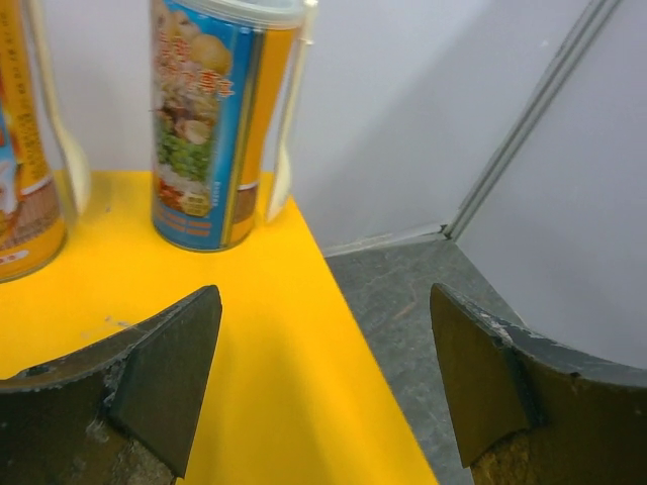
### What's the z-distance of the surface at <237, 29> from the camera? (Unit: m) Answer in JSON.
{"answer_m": 0.157}

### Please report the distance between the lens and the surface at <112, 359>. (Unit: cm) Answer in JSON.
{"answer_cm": 8.2}

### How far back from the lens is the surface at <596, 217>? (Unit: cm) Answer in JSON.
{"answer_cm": 71.3}

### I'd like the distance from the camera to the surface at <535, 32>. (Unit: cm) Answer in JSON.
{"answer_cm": 64.3}

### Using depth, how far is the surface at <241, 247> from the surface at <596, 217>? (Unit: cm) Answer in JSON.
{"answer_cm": 71.4}

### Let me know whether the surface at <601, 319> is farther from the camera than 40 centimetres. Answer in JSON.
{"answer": true}

